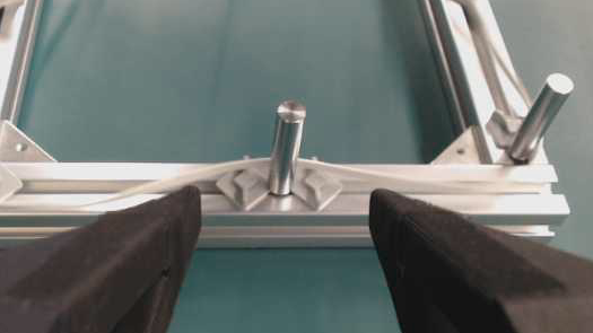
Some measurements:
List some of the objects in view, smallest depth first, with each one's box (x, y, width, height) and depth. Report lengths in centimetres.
metal cylindrical peg: [269, 100, 37, 95]; 29.7 cm
metal cylindrical peg: [508, 73, 66, 88]; 32.0 cm
white cable: [298, 158, 241, 36]; 34.9 cm

